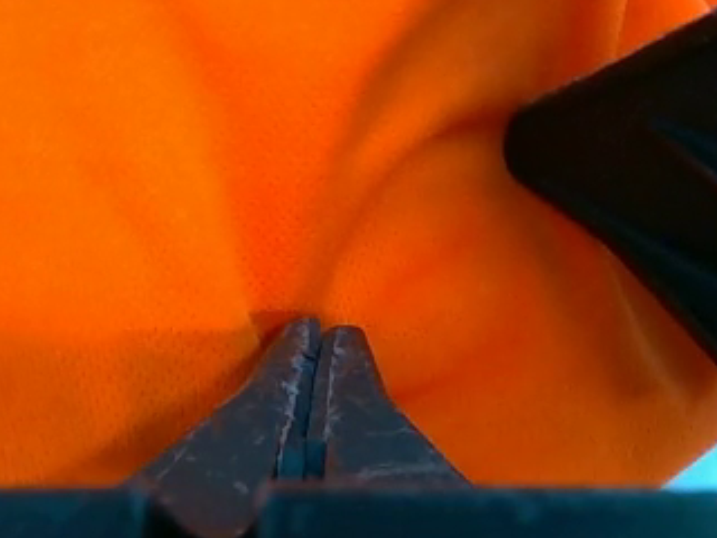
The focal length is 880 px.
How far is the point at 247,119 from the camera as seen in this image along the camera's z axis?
5.25 inches

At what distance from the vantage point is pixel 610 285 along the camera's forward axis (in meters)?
0.168

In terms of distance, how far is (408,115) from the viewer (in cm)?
14.7

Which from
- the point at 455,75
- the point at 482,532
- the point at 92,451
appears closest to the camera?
the point at 482,532

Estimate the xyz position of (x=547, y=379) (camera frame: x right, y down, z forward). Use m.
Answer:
(0.034, 0.020, 0.159)

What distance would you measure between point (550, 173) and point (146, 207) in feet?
0.241

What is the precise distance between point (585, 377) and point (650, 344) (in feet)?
0.054

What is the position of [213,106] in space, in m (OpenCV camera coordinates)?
(-0.022, -0.024, 0.132)

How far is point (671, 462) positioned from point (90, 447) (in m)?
0.106

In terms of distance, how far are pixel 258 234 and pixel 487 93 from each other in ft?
0.167

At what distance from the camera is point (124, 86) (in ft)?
0.422

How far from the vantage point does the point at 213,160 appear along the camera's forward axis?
133 mm

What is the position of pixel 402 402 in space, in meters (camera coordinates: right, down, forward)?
(0.007, 0.023, 0.150)

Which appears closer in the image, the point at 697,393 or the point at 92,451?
the point at 92,451

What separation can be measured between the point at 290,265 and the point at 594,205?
0.184ft

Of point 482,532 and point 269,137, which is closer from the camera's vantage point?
point 482,532

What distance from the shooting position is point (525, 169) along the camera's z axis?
0.536ft

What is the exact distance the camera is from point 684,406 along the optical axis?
0.169 metres

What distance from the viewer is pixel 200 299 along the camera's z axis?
5.20 inches

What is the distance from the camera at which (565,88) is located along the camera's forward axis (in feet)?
0.495

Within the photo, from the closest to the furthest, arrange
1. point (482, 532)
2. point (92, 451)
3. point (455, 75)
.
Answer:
point (482, 532) < point (92, 451) < point (455, 75)

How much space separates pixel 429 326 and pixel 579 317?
31mm
